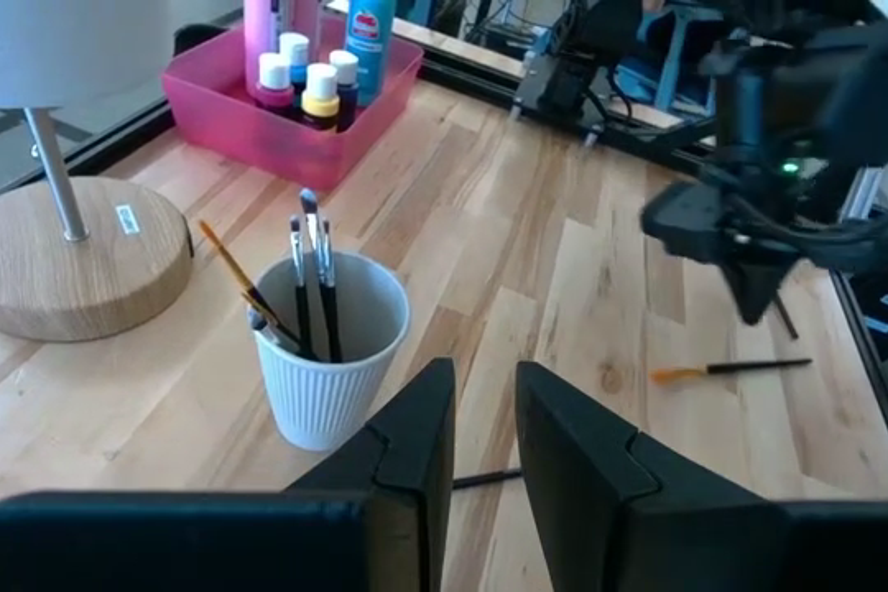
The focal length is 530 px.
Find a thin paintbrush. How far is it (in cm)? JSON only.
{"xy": [670, 375], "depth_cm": 44.5}
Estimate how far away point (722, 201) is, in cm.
37.5
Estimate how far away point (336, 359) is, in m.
0.313
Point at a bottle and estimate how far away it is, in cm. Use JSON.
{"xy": [362, 33], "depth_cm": 57.8}
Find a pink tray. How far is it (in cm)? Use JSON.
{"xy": [311, 157], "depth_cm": 48.9}
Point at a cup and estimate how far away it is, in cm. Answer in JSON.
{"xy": [319, 392], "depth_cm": 26.9}
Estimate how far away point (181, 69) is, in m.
0.508
